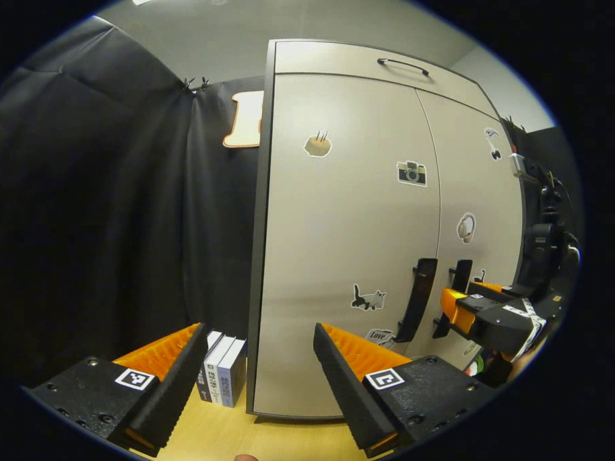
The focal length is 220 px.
depth from camera for pixel (126, 275) -> 34.2 cm
What's the camera's distance to pixel (122, 317)? -> 31.2 cm
Depth reading at pixel (319, 366)? -> 26.7 cm
